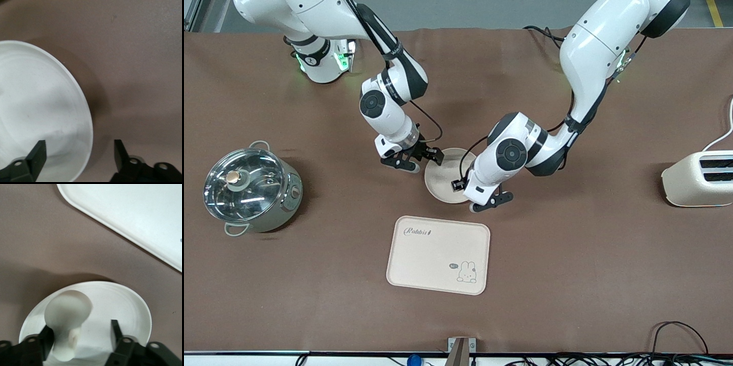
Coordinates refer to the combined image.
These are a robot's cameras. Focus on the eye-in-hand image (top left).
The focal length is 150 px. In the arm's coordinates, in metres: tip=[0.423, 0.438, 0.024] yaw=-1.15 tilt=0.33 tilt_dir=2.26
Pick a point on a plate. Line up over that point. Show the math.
Plate: pixel (24, 103)
Spot straight below the gripper: (83, 139)
Error right in the image ≈ -0.088 m
Error up in the image ≈ 0.037 m
Image right, in the arm's axes = (cos(yaw), sin(yaw)) = (cos(-1.15), sin(-1.15)) = (0.408, -0.913)
Image up, in the arm's axes = (-sin(yaw), cos(yaw)) = (0.913, 0.408)
Move = error right × image right + error up × image up = -0.088 × (0.408, -0.913) + 0.037 × (0.913, 0.408) = (-0.002, 0.095) m
Goal = tip + move = (0.423, 0.438) + (-0.002, 0.095) = (0.421, 0.533) m
Length of the move = √((-0.002)² + 0.095²) = 0.095 m
Already lined up (within 0.02 m)? 0.095 ≥ 0.02, so no
